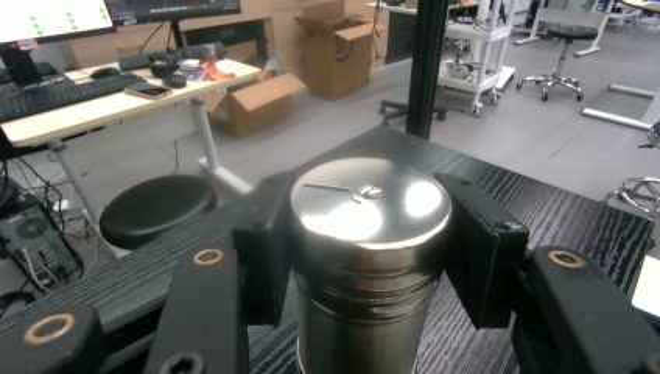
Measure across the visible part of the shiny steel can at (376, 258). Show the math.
True size ~ 3.2 cm
Edge pixels: (293, 258), (442, 258)
Size in the image = 442 - 293 = 149 px
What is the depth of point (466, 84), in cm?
237.7
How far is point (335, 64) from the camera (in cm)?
248.2
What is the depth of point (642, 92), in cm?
263.3
